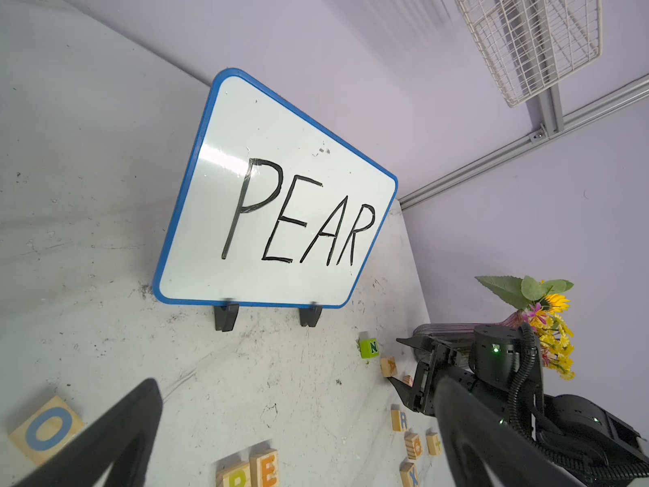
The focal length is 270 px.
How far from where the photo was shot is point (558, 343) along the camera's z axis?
0.515 m

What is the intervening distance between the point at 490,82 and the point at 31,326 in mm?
750

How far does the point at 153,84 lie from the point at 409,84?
434 mm

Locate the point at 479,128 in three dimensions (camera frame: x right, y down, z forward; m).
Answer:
(0.364, -0.257, 0.679)

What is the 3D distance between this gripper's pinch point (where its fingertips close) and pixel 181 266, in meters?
0.205

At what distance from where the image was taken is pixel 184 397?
0.851 ft

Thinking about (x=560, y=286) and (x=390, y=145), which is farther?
(x=390, y=145)

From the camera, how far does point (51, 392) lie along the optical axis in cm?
19.2

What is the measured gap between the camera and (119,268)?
25.1 cm

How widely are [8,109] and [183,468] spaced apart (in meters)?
0.343

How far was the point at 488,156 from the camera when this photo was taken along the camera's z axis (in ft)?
2.556

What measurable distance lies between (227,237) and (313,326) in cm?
18.9

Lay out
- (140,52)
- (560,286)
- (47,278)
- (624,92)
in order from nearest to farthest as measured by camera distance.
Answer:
(47,278), (140,52), (560,286), (624,92)

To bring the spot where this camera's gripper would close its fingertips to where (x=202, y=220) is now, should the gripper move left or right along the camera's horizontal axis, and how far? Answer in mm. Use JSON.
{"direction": "left", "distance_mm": 108}

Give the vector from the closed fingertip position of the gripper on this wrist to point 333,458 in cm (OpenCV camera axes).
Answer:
(1.8, 22.2, 27.9)

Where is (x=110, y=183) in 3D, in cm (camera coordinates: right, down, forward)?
(-22.4, -5.9, 26.7)

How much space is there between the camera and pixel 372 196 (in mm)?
398

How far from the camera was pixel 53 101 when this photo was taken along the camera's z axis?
24.9cm

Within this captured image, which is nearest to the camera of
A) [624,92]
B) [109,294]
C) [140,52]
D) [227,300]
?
[109,294]

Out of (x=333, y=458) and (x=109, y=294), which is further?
(x=333, y=458)

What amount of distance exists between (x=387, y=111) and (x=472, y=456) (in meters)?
0.586

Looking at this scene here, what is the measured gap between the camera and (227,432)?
0.281m

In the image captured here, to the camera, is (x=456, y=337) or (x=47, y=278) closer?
(x=47, y=278)

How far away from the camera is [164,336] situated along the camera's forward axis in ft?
0.861

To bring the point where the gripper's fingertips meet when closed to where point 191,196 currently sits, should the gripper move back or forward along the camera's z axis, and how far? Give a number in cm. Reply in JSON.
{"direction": "forward", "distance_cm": 13.9}

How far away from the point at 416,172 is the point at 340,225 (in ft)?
1.673

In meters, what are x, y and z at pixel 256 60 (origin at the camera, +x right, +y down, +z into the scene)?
(-0.109, -0.270, 0.419)
